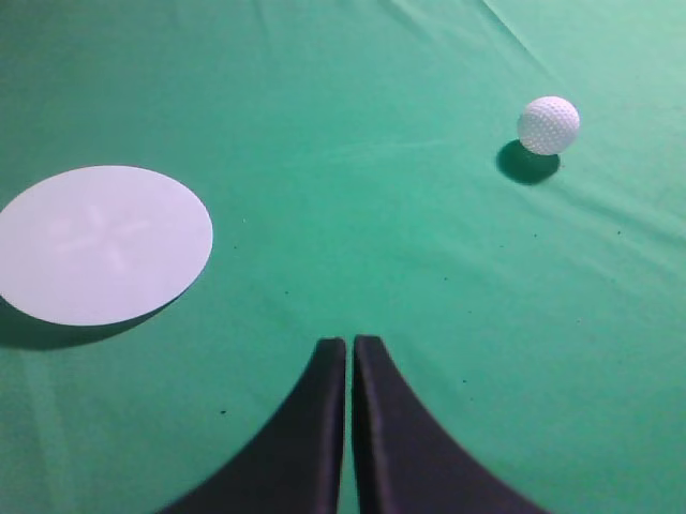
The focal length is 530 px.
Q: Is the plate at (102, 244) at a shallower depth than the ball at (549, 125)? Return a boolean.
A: true
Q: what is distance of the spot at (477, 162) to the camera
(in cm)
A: Roughly 37.2 cm from the viewpoint.
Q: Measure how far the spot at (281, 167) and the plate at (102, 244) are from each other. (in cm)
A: Around 12.4 cm, point to point.
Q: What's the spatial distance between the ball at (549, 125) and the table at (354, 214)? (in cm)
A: Best guess: 14.3 cm.
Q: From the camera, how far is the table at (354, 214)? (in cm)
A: Maybe 33.5 cm.
